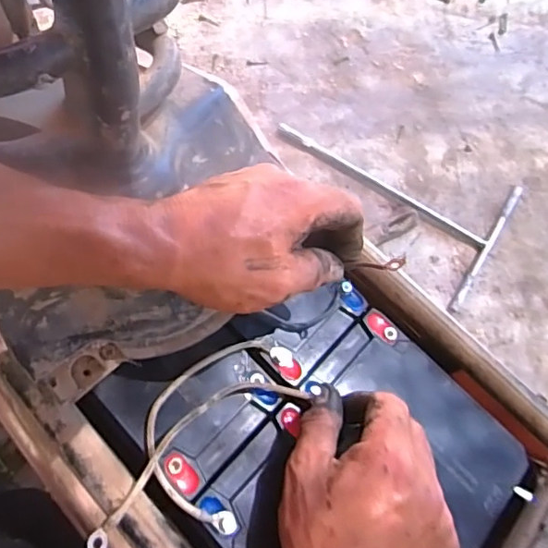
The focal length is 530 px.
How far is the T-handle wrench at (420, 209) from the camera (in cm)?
66.7
